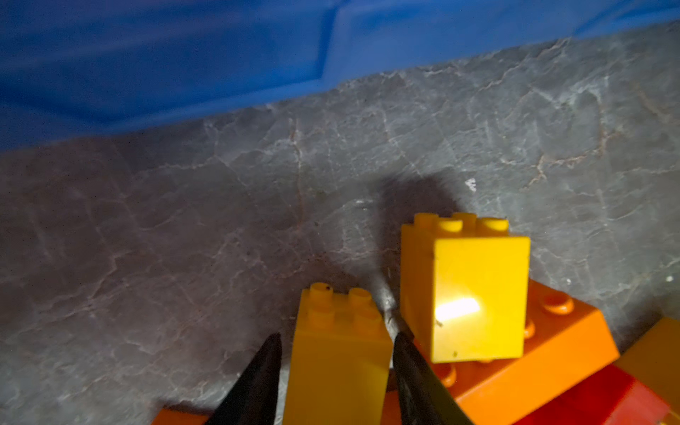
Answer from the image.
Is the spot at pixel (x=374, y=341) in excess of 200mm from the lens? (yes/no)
no
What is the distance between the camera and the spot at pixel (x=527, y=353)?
82mm
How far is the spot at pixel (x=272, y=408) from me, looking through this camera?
82mm
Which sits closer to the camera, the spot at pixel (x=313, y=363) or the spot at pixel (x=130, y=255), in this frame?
the spot at pixel (x=313, y=363)
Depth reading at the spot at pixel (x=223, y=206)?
100mm
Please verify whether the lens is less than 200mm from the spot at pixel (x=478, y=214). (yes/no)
yes
